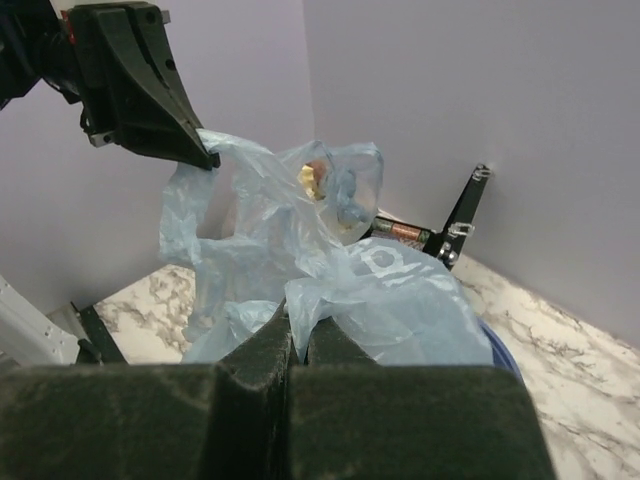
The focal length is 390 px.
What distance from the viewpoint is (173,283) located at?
2.990 feet

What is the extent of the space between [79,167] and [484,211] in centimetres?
83.0

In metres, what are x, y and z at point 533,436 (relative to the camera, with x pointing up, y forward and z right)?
(-0.015, 0.031, 0.017)

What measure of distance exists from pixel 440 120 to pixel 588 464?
651mm

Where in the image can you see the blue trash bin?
(505,355)

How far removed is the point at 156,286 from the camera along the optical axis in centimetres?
90.6

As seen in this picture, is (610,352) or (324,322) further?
(610,352)

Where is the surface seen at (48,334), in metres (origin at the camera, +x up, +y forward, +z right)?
(-0.133, 0.559, -0.395)

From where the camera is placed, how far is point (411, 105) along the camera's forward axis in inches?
33.61

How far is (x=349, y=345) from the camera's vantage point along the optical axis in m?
0.089

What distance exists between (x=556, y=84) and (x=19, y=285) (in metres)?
1.059

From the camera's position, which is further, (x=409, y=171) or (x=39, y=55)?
(x=409, y=171)

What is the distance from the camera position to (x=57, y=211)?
0.765 meters

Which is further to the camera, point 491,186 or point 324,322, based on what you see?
point 491,186

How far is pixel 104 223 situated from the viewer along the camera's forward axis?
0.841 metres

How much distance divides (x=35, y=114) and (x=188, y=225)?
0.589 meters

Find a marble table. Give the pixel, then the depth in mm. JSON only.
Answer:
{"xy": [575, 320], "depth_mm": 777}

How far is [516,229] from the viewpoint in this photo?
31.68 inches

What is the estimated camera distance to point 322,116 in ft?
3.577

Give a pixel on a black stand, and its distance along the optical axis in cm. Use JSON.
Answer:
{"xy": [460, 215], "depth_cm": 66.8}
